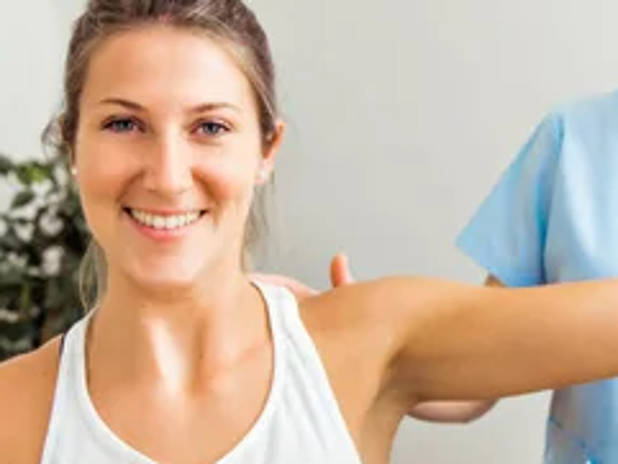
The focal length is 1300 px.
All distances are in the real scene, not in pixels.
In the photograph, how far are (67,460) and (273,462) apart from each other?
0.59 feet

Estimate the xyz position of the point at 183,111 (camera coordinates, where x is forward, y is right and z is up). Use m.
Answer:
(1.19, -0.11, 0.11)

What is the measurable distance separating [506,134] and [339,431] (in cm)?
148

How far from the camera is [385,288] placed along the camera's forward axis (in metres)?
1.28

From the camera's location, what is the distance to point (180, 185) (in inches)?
45.9

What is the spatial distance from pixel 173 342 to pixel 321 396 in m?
0.16

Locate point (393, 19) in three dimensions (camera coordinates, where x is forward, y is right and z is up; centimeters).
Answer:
(276, 18, 45)

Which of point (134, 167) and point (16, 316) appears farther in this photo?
point (16, 316)

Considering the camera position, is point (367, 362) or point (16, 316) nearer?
point (367, 362)

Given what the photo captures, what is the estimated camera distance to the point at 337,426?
47.0 inches

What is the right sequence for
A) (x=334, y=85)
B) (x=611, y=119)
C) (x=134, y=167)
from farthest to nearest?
1. (x=334, y=85)
2. (x=611, y=119)
3. (x=134, y=167)

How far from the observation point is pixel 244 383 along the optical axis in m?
1.24

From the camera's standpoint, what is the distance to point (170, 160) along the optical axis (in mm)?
1167

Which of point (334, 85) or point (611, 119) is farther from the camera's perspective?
point (334, 85)

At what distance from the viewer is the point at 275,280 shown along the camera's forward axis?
1410mm

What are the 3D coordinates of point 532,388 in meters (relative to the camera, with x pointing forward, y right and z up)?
(1.24, 0.21, -0.15)

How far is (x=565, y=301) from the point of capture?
122 cm

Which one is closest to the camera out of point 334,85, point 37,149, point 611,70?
point 611,70

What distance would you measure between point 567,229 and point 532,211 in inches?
2.8

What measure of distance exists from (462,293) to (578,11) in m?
1.29

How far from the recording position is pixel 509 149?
8.48 ft

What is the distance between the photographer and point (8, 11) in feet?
11.4

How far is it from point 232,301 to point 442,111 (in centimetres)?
149
